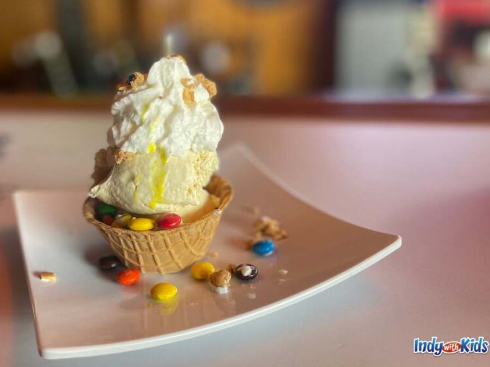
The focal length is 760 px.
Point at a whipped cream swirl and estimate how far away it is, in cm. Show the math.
Pixel: (165, 113)
Endpoints: (113, 120), (215, 107)
Span in pixels = √((215 − 113)² + (120 − 107)²) = 103 px
Real span ≈ 5.3 cm
Depth = focal length × real span / span in pixels = 760 × 5.3 / 103 = 39.1 cm
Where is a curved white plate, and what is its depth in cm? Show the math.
Pixel: (195, 305)
Endpoints: (30, 290), (397, 236)
Span in pixels = √((397 − 30)² + (290 − 236)²) = 371 px
Real span ≈ 18.5 cm
Depth = focal length × real span / span in pixels = 760 × 18.5 / 371 = 37.9 cm
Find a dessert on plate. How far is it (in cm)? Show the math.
Pixel: (159, 169)
Endpoints: (149, 271), (171, 56)
Span in pixels = √((171 − 149)² + (271 − 56)²) = 216 px
Real span ≈ 11.3 cm
Depth = focal length × real span / span in pixels = 760 × 11.3 / 216 = 39.8 cm
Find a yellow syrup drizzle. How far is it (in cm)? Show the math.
Pixel: (158, 179)
Endpoints: (154, 208), (162, 149)
Span in pixels = √((162 − 154)² + (208 − 149)²) = 60 px
Real span ≈ 3.1 cm
Depth = focal length × real span / span in pixels = 760 × 3.1 / 60 = 39.3 cm
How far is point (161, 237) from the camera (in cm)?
38.3
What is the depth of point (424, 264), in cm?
39.3
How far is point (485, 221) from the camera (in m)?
0.434
